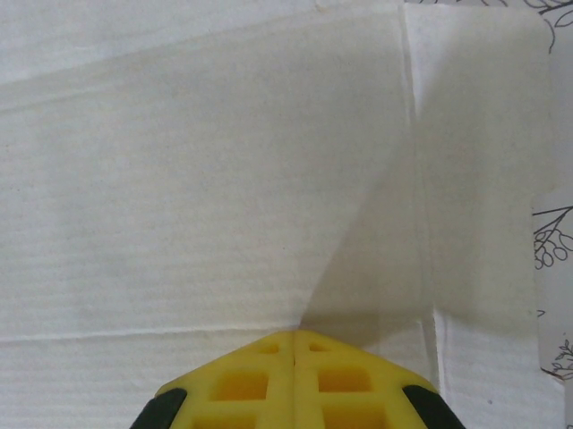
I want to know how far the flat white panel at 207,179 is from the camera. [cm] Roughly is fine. It's about 9 cm away.
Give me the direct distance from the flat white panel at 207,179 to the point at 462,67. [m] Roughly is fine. That's roughly 0.07 m.
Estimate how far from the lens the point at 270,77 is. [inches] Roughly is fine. The camera is 3 in from the point at 270,77.
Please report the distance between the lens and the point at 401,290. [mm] The camera is 86 mm from the point at 401,290.
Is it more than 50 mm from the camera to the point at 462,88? Yes.
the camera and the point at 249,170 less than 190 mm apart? Yes.
